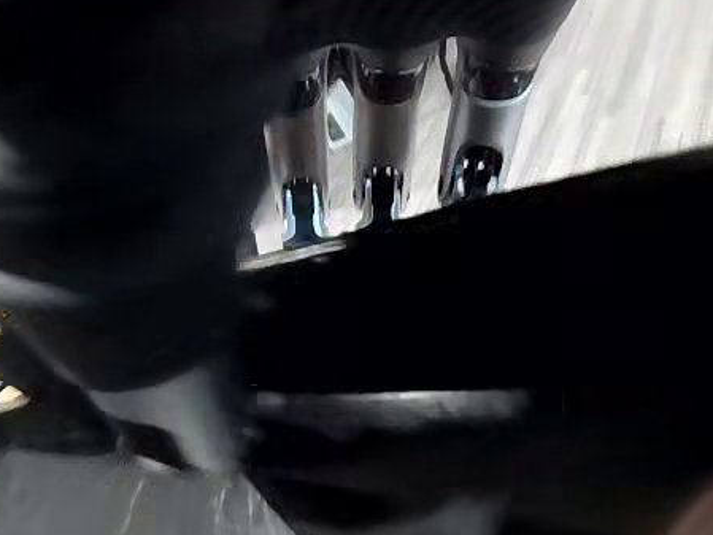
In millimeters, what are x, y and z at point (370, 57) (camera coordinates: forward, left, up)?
(119, -3, 51)

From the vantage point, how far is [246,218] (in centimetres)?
6.7

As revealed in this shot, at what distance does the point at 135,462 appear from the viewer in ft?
0.363

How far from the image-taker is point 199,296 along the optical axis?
6.6cm

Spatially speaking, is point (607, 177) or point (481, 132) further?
point (481, 132)

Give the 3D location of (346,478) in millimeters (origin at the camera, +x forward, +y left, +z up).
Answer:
(90, 2, -40)

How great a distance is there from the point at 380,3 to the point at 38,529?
13.2 cm

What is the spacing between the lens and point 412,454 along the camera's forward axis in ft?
0.290

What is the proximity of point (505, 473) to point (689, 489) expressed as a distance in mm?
28

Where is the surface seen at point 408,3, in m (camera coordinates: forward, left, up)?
(0.066, -0.007, 0.036)

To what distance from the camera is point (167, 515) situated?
10.2 centimetres

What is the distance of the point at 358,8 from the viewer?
6.8 centimetres

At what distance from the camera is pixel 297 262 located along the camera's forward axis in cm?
8.6

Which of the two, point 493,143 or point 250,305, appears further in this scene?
point 493,143

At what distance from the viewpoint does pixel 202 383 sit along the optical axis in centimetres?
8.2

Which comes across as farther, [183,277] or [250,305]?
[250,305]

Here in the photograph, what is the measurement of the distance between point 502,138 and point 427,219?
0.060 metres

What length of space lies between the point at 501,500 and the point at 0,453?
0.431 feet

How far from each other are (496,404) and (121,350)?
62 mm

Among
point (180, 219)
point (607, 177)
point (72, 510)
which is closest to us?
point (180, 219)

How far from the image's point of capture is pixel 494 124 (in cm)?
12.0

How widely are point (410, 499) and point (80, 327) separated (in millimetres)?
63

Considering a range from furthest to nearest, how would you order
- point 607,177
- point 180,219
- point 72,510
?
point 72,510 > point 607,177 > point 180,219
